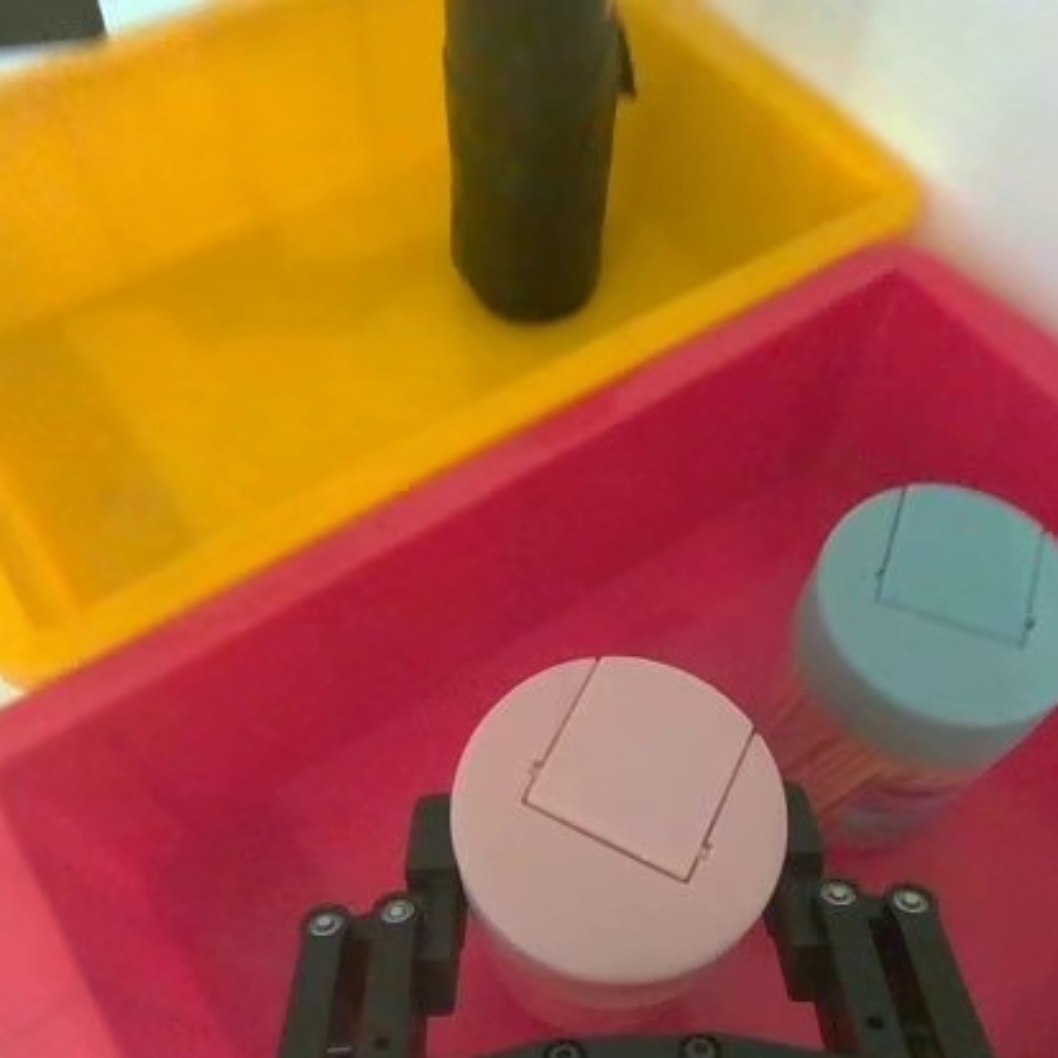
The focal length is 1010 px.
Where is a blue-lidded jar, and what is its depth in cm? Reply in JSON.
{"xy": [944, 629], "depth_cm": 17.2}
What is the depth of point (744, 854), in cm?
14.1
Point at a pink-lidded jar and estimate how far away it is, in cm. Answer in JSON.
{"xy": [617, 816], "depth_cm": 14.3}
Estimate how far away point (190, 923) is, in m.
0.223
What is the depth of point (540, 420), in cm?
21.1
